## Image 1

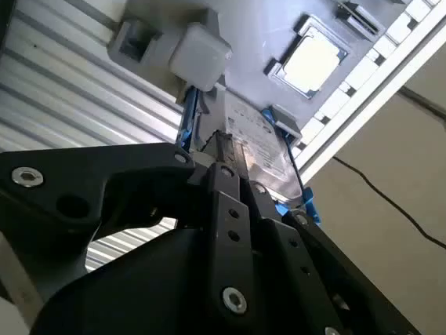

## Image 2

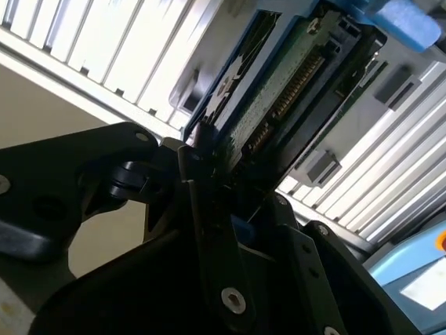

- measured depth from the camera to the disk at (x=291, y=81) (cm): 11.0
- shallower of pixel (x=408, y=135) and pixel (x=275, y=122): pixel (x=275, y=122)
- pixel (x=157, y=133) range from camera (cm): 36.0
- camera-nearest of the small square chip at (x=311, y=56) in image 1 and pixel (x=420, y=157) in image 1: small square chip at (x=311, y=56) in image 1
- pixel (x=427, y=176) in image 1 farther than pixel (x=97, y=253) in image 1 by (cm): 97.8
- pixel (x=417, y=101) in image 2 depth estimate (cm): 33.6
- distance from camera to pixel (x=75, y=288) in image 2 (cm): 6.1
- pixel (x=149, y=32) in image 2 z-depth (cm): 30.4
